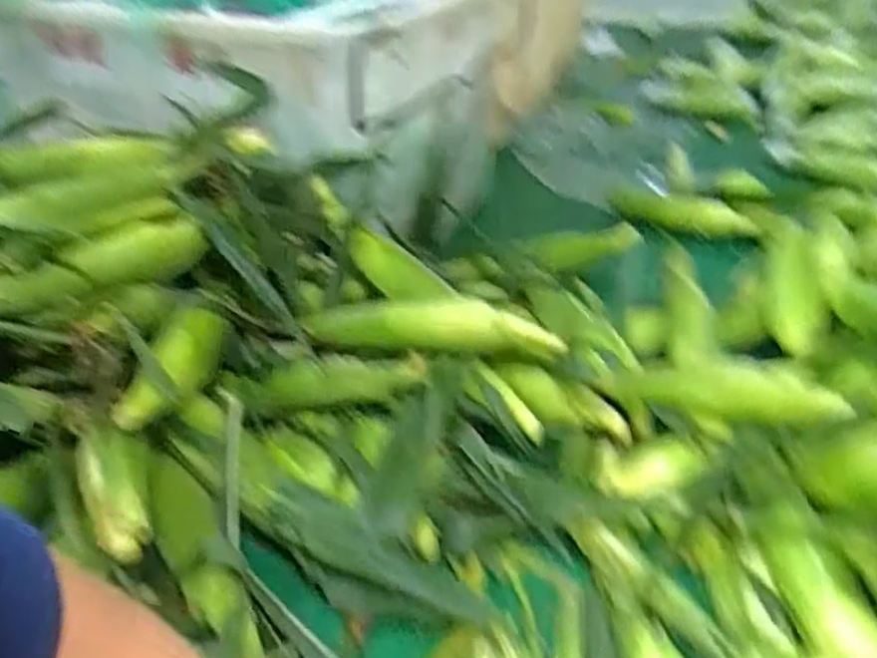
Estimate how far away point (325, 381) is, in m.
0.718
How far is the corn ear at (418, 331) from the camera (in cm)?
75.4
